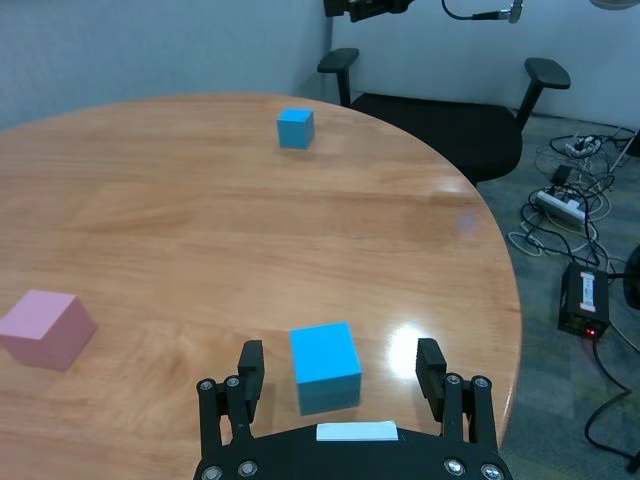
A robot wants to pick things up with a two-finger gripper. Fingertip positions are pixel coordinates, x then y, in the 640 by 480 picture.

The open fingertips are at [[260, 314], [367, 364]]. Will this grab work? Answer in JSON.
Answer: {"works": false, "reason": "slips"}

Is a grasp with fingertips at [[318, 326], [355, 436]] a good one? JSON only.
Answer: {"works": true}

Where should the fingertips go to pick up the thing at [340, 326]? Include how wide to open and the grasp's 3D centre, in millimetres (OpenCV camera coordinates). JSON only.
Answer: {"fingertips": [[273, 384], [375, 370]], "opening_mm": 52, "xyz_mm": [5, 68, 199]}

